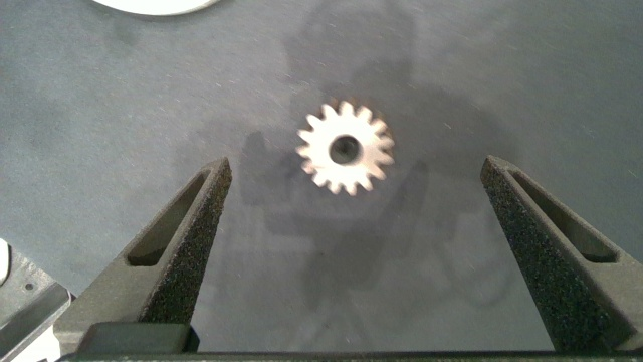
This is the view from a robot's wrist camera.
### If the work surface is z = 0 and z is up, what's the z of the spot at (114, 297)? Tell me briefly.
The spot at (114, 297) is 12 cm above the work surface.

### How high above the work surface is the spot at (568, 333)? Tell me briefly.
The spot at (568, 333) is 10 cm above the work surface.

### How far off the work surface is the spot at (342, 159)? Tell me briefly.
The spot at (342, 159) is 2 cm above the work surface.

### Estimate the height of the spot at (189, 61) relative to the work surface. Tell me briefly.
Relative to the work surface, the height of the spot at (189, 61) is 0 cm.

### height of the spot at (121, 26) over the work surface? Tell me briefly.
Measured up from the work surface, the spot at (121, 26) is at 0 cm.

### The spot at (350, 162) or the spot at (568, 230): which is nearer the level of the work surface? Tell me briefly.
Of the spot at (350, 162) and the spot at (568, 230), the spot at (350, 162) is lower.

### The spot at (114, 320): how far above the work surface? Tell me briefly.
Measured up from the work surface, the spot at (114, 320) is at 12 cm.

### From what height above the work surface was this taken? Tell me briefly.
The camera is 16 cm above the work surface.

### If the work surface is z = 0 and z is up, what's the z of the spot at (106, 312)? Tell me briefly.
Measured up from the work surface, the spot at (106, 312) is at 12 cm.

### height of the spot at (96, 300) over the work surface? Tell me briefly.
Relative to the work surface, the height of the spot at (96, 300) is 12 cm.

